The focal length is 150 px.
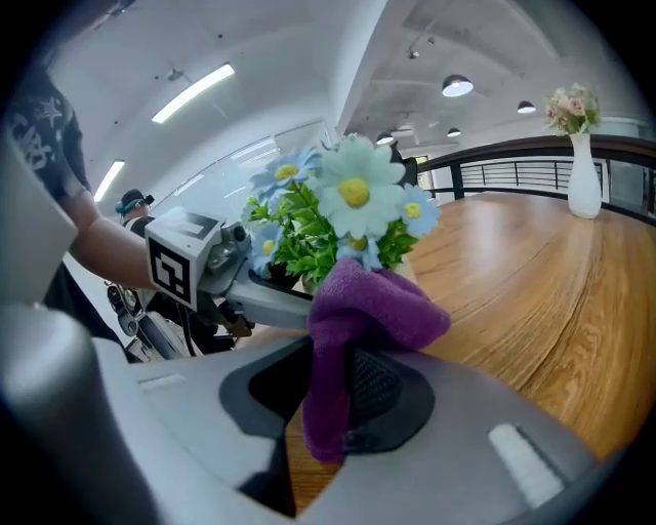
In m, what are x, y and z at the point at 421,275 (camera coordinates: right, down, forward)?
(0.140, 0.024, 0.216)

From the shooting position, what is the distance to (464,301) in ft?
0.466

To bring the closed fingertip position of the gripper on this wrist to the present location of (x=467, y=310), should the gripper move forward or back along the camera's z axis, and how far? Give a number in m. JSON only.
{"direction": "forward", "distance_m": 0.025}

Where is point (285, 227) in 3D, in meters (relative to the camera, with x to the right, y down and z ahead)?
(-0.036, -0.026, 0.119)

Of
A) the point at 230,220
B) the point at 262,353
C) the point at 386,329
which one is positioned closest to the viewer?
the point at 262,353

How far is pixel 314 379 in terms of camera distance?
92 millimetres

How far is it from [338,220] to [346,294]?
0.162 feet

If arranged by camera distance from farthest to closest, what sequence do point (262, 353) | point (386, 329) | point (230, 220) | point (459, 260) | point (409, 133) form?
point (409, 133), point (230, 220), point (459, 260), point (386, 329), point (262, 353)

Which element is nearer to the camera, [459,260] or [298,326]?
[298,326]

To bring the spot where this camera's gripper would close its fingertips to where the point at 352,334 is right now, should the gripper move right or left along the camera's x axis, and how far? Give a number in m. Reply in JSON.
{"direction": "right", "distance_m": 0.021}

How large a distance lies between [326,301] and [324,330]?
19mm

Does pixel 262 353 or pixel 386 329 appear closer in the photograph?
pixel 262 353

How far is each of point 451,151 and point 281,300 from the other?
7.122 meters

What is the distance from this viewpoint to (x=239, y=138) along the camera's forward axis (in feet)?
7.038

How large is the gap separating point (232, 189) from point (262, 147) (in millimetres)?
946

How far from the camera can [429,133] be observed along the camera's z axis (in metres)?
3.600

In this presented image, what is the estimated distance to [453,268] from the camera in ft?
0.659

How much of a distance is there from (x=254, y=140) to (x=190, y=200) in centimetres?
174.5

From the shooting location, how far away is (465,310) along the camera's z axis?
0.132 meters

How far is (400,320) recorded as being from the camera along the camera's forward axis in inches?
3.41

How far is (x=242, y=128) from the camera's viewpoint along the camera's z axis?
2077 mm

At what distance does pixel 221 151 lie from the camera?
7.135ft

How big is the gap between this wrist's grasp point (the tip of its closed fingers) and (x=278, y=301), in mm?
43

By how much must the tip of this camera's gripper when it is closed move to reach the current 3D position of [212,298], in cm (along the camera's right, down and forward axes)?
(-9.3, -2.0, 0.5)

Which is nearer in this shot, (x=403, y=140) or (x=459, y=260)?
(x=459, y=260)

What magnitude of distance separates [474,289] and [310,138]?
3215 mm

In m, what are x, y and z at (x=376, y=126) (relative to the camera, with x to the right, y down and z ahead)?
(1.458, -4.212, 3.891)
